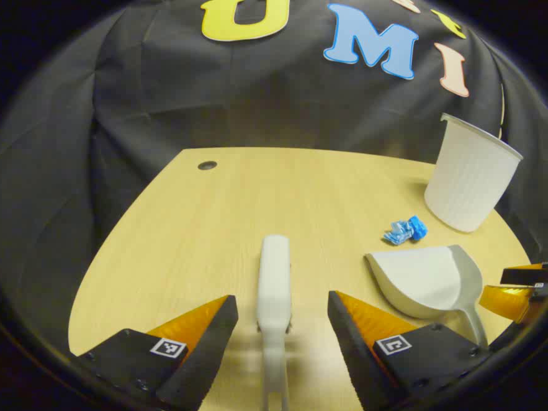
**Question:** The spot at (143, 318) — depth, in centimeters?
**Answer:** approx. 20.6 cm

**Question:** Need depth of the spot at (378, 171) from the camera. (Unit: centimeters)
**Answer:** approx. 58.0 cm

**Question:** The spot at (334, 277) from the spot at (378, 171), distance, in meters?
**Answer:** approx. 0.465 m

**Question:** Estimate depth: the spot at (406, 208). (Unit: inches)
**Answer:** approx. 16.5 in

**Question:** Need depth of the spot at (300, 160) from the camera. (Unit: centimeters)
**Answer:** approx. 62.1 cm

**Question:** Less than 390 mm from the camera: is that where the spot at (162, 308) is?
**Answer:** yep

